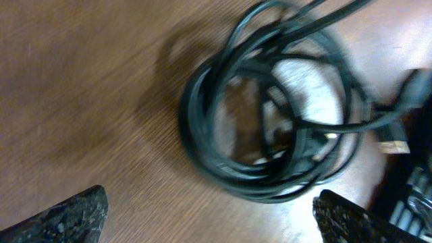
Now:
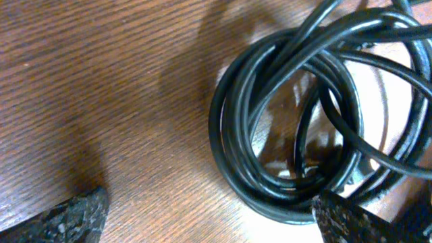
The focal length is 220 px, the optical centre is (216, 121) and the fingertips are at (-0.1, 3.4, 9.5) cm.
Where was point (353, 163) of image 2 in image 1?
[306, 137]
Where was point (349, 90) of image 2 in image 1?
[283, 83]
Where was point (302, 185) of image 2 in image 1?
[271, 164]
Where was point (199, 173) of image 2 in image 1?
[185, 178]
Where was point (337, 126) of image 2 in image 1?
[284, 112]
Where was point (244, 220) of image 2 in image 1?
[236, 208]
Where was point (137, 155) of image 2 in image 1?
[132, 175]
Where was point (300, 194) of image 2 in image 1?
[271, 172]
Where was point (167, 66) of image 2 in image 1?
[138, 103]
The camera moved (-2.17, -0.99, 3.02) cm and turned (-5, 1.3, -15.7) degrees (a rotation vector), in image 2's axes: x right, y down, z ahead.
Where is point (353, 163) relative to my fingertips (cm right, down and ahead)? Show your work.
Same point in image 1: (306, 137)
Lens distortion: small
With the camera's turn undone = (306, 137) rotated by (5, -1.3, 15.7) degrees = (295, 141)
Parallax in x = 295 − 353 = -58 px
Pixels from centre = 295 − 216 = 79 px
Depth = (focal length × move right − pixels from centre × move ahead) ÷ parallax = (220 × (-2.17) − 79 × 3.02) ÷ (-58) = (-477.4 − 238.58) ÷ (-58) = -715.98 ÷ (-58) = 12.3 cm
Right of the camera = (x − centre x) × depth ÷ focal length = (353 − 216) × 12.3 ÷ 220 = 7.7 cm
Down from the camera = (y − centre y) × depth ÷ focal length = (163 − 121) × 12.3 ÷ 220 = 2.3 cm
Offset = (right, down, depth) − fingertips = (7.7, 2.3, 12.3) − (-0.1, 3.4, 9.5) = (7.8, -1.1, 2.8) cm
Is that point where the fingertips would close? no
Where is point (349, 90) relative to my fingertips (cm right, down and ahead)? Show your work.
Same point in image 1: (283, 83)
Lens distortion: small
With the camera's turn undone = (283, 83) rotated by (5, -1.3, 15.7) degrees = (289, 83)
Parallax in x = 289 − 349 = -60 px
Pixels from centre = 289 − 216 = 73 px
Depth = (focal length × move right − pixels from centre × move ahead) ÷ parallax = (220 × (-2.17) − 73 × 3.02) ÷ (-60) = (-477.4 − 220.46) ÷ (-60) = -697.86 ÷ (-60) = 11.6 cm
Right of the camera = (x − centre x) × depth ÷ focal length = (349 − 216) × 11.6 ÷ 220 = 7.0 cm
Down from the camera = (y − centre y) × depth ÷ focal length = (90 − 121) × 11.6 ÷ 220 = -1.6 cm
Offset = (right, down, depth) − fingertips = (7.0, -1.6, 11.6) − (-0.1, 3.4, 9.5) = (7.1, -5.0, 2.1) cm
Is that point where the fingertips would close? no
